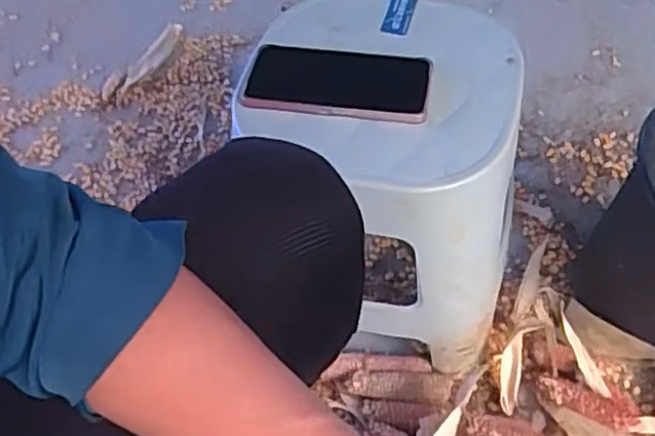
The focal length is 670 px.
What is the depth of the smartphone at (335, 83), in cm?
60.7
